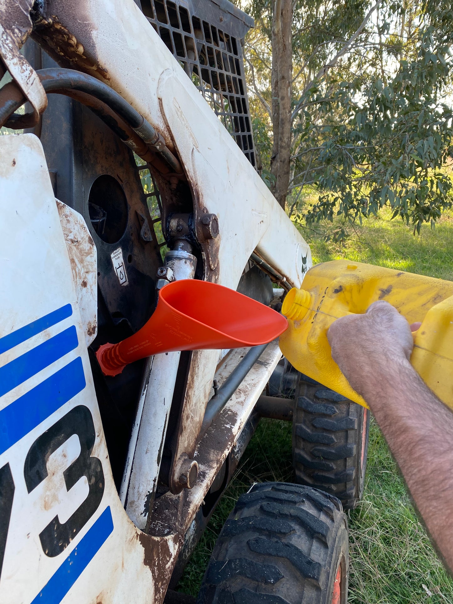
The true width of the black tire near (329, 441) is 0.22m.
The estimate for the length of the warning sticker near (119, 266) is 0.07m.
A gripper closing on the warning sticker near (119, 266) needs an opening of about 0.02m.
From where the picture was taken, the black tire near (329, 441) is about 1.78m away.
The warning sticker near (119, 266) lies at roughly 1.27m from the camera.
